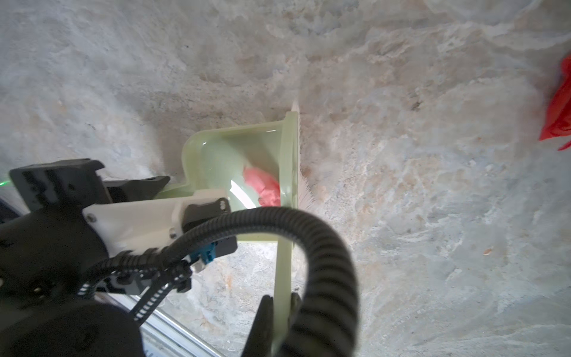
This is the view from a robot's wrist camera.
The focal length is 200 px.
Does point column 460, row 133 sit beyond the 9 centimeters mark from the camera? Yes
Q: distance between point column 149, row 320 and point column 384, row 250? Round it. 39 centimeters
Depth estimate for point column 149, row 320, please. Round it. 34 centimeters
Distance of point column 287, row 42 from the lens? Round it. 18 centimeters
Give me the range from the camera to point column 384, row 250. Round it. 24 centimeters
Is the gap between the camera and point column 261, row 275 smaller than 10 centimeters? No
